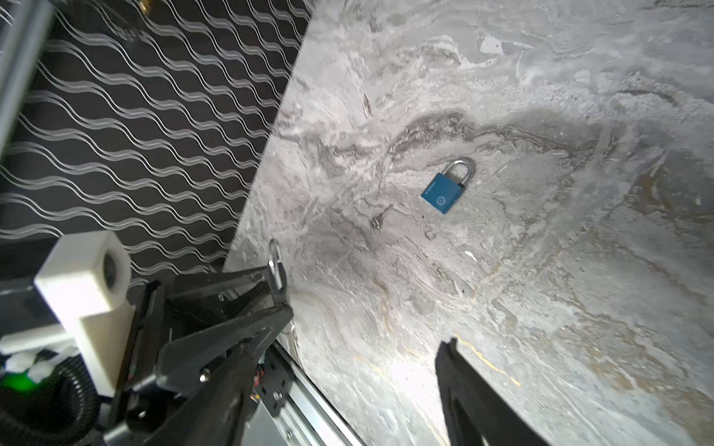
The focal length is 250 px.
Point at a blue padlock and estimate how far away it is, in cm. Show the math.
Location: (442, 192)
Opposite edges: (432, 205), (467, 161)
Size in the image = sqrt((467 - 432)**2 + (205 - 161)**2) = 56 px
True size ~ 6.3 cm
Distance = focal length * true size / size in the image = 250 * 6.3 / 56 = 28.1 cm
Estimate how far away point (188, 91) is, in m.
0.540
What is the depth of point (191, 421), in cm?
6.1
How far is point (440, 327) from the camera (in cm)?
27.5
